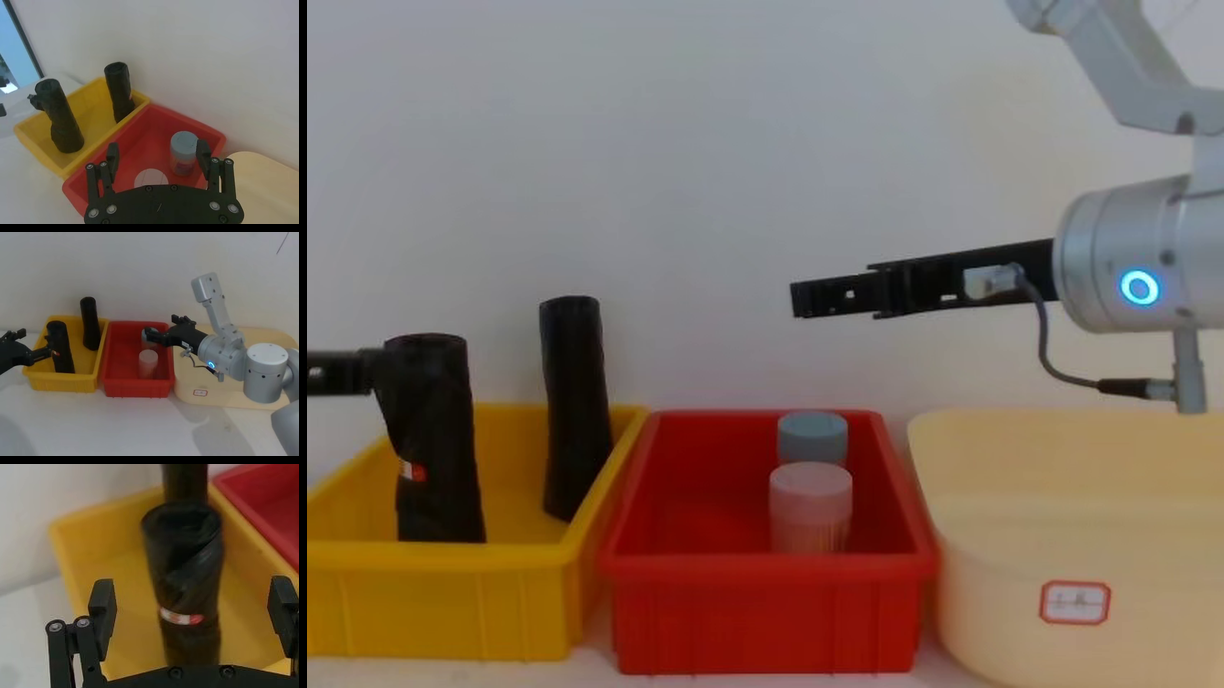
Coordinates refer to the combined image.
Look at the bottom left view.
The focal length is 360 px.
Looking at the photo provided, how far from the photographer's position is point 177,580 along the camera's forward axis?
212mm

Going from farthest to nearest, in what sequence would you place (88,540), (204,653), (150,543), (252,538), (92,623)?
(88,540), (252,538), (204,653), (150,543), (92,623)

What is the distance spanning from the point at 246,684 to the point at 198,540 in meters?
0.103

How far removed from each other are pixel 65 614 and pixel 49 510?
10.7 cm

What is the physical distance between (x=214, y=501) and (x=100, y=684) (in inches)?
11.95

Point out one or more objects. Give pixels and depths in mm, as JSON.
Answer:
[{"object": "garbage bag", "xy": [185, 560], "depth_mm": 204}]

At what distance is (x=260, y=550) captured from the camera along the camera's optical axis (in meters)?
0.320

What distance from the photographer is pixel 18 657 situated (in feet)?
1.157

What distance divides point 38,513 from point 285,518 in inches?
11.68

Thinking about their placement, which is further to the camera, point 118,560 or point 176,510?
point 118,560

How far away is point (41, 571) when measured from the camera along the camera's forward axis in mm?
420

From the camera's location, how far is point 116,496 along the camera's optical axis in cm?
38.8

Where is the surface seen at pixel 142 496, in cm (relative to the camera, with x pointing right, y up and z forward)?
(-0.7, 8.7, 39.2)

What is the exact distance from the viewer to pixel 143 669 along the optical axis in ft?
1.122

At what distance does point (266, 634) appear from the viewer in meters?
0.340

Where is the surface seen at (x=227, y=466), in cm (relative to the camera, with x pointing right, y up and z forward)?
(9.2, 12.9, 41.2)

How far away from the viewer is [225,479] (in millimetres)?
404
